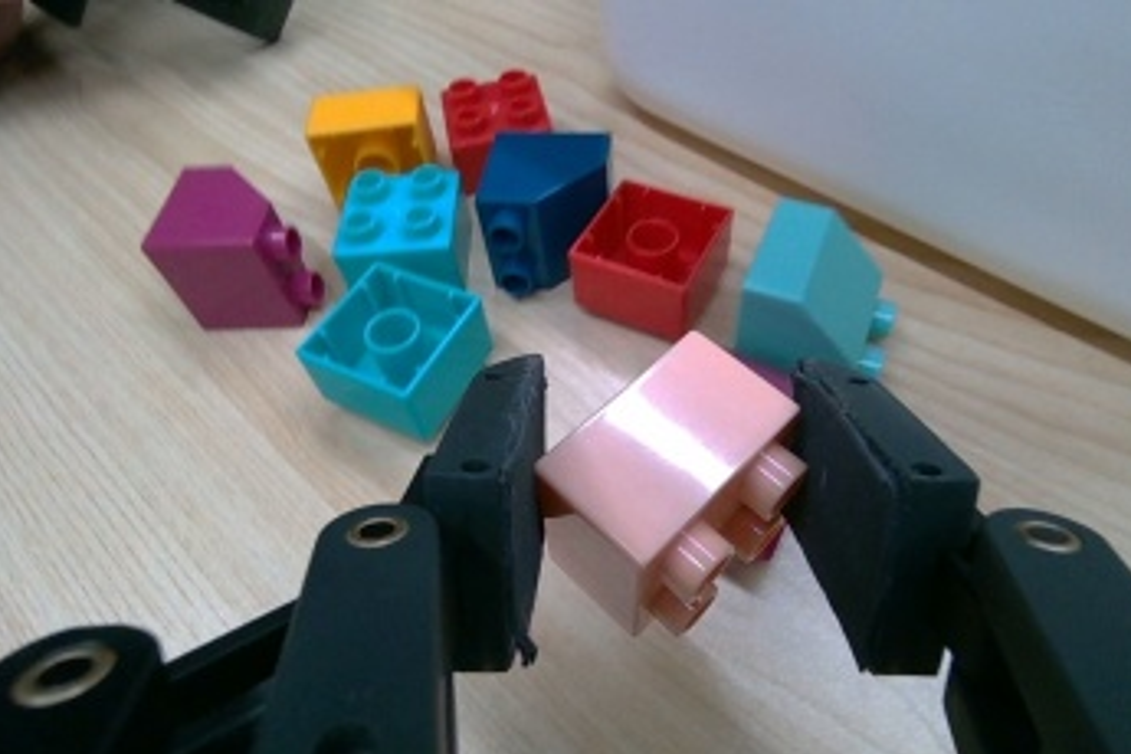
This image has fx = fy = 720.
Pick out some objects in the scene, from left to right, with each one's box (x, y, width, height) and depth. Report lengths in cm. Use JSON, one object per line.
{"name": "teal toy block", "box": [298, 266, 194, 173], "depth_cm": 16.2}
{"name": "yellow toy block", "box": [305, 85, 131, 122], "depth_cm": 19.8}
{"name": "teal toy block", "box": [331, 164, 141, 124], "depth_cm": 19.0}
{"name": "red toy block", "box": [443, 69, 108, 124], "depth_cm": 21.3}
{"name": "dark blue toy block", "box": [475, 134, 135, 164], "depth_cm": 17.5}
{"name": "red toy block", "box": [570, 180, 164, 161], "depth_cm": 17.5}
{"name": "teal toy block", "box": [734, 200, 161, 177], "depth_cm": 15.4}

